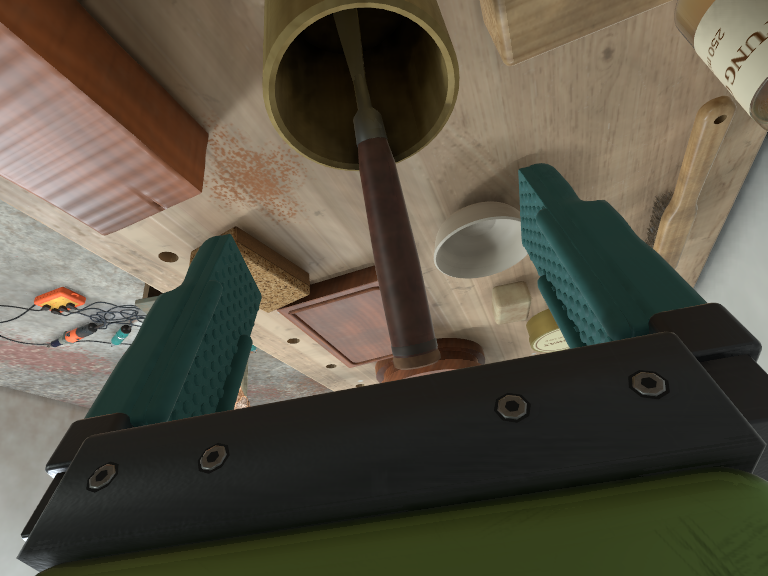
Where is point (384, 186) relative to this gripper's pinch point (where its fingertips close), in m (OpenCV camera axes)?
(0.002, -0.031, 0.059)

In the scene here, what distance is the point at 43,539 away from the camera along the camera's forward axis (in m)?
0.061

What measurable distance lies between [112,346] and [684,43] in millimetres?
2671

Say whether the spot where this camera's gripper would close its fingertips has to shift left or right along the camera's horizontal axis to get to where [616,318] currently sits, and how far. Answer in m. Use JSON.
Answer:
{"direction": "right", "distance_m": 0.045}

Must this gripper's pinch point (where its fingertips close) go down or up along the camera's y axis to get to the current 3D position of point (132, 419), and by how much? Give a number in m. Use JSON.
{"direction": "down", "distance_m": 0.044}

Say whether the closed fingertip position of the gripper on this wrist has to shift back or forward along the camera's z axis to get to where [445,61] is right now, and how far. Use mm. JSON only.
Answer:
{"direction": "forward", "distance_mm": 35}

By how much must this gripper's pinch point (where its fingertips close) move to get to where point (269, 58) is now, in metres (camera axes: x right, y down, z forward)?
(-0.044, -0.073, 0.024)

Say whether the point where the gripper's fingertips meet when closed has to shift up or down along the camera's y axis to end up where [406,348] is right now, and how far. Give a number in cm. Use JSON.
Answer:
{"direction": "down", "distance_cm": 4.6}

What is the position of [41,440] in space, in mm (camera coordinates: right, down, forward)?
(-2135, 950, 2781)

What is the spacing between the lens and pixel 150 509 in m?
0.061

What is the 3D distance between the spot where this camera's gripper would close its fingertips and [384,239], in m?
0.060

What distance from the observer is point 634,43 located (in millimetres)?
312

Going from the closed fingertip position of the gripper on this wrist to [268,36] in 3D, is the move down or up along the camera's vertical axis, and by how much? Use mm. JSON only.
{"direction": "up", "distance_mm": 86}

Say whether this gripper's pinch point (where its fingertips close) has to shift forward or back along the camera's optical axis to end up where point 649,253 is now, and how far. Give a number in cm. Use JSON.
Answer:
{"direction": "back", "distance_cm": 5.9}

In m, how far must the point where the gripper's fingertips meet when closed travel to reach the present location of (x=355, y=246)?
0.321

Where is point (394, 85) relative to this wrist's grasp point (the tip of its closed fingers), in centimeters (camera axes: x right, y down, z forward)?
(0.8, -9.7, 10.0)

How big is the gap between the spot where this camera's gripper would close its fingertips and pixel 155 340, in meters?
0.076

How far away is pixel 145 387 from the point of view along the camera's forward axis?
0.317 ft

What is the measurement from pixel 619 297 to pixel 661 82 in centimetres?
34.6

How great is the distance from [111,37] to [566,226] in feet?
0.951
